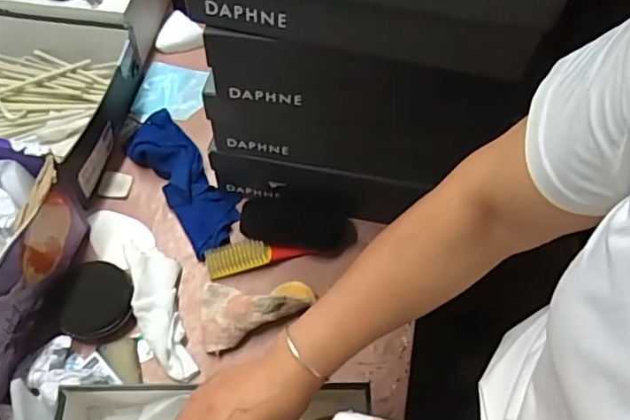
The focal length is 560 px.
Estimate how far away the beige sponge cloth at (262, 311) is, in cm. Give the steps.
Endpoints: (201, 302), (317, 300)
Real span: about 13.4 cm
Apparent span = sqrt((317 - 201)^2 + (302 - 300)^2) = 116 px
Depth = focal length * real span / apparent span = 560 * 13.4 / 116 = 64.7 cm
